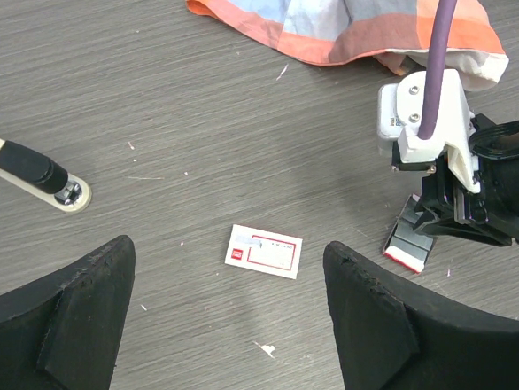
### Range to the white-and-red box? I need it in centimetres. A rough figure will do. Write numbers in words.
Thirty-six centimetres

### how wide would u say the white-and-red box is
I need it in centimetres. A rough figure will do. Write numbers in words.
Four centimetres

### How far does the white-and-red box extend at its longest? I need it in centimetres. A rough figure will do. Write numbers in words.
Seven centimetres

